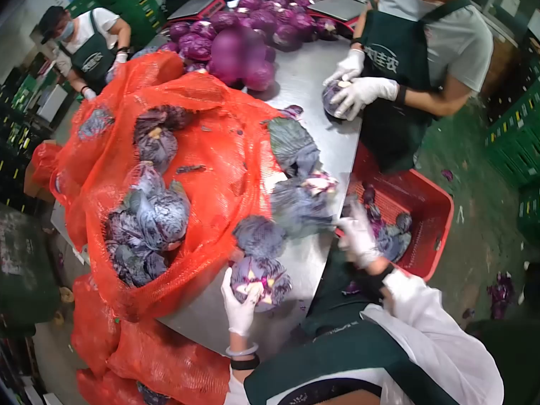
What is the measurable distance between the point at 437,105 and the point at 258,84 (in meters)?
0.56

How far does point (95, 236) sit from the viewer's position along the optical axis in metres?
0.45

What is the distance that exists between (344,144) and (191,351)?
0.93m

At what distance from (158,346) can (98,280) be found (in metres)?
0.42

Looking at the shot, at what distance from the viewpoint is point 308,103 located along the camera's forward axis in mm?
663

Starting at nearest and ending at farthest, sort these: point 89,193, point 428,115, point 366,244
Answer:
point 366,244 → point 89,193 → point 428,115

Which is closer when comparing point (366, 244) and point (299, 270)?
point (366, 244)

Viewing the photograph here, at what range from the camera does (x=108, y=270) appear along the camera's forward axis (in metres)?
0.45

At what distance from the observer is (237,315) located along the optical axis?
40.6cm

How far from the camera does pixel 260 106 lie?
0.64 m

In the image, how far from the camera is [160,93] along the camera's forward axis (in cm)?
50.5

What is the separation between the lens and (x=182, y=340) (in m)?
0.70

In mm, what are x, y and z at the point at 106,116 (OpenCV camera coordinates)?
(-471, -243, 461)

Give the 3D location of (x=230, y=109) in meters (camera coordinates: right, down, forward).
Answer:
(-0.138, -0.315, 0.691)

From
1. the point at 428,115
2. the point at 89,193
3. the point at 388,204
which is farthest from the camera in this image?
the point at 388,204

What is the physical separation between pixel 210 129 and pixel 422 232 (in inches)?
42.23

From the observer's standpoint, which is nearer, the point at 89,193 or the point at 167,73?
the point at 89,193

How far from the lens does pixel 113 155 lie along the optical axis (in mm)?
479

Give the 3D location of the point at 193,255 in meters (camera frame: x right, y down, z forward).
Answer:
(-0.199, 0.137, 0.533)

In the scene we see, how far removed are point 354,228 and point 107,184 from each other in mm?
668

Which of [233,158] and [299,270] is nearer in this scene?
[299,270]

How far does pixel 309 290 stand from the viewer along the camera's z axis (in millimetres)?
520

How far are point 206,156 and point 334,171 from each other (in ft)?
1.27
